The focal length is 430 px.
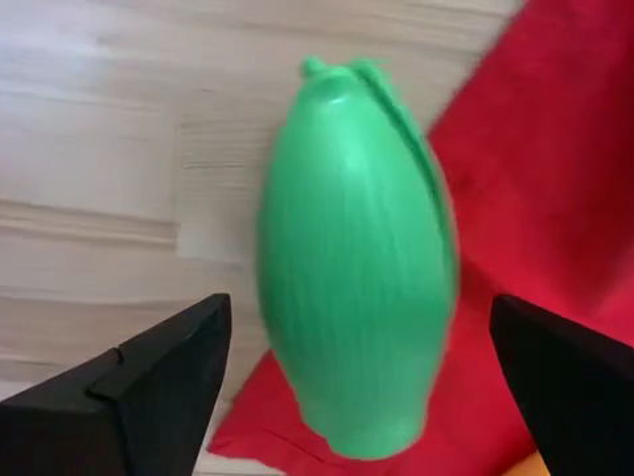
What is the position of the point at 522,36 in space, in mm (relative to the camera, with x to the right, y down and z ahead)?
(51, -50, 105)

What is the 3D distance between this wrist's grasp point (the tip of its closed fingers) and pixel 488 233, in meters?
0.046

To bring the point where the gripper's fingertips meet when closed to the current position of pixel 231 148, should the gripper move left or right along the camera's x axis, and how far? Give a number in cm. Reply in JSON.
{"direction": "left", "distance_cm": 3.7}

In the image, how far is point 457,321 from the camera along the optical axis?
5.44 inches

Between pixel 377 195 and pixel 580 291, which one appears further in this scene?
pixel 580 291

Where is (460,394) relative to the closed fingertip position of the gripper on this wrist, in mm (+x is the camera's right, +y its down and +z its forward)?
(38, 36, 43)

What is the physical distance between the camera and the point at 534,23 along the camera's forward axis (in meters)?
0.103

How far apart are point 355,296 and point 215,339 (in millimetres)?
32

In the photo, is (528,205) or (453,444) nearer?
(528,205)

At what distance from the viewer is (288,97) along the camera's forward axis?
11.2cm

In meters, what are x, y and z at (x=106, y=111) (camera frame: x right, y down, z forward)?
(-0.055, -0.033, 0.113)

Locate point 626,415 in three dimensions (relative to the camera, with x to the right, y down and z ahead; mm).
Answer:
(48, 28, 64)

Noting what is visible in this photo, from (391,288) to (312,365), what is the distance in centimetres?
2.6

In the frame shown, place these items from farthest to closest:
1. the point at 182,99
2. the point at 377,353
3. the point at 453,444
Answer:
the point at 453,444
the point at 182,99
the point at 377,353

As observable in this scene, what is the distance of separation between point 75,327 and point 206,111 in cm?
8.4

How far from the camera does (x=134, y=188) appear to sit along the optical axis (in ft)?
0.399

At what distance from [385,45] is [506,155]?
0.146 ft

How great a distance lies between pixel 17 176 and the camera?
120 mm

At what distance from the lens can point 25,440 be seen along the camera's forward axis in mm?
43

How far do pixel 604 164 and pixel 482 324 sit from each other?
2.35 inches

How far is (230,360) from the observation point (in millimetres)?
148

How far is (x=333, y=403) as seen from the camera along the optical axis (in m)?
0.098

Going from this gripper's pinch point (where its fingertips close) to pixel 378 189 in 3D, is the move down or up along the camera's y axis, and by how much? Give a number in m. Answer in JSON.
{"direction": "up", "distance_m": 0.029}

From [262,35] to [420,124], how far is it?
0.047m

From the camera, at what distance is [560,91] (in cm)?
10.9

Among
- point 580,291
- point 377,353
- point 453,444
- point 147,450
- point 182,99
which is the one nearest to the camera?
point 147,450
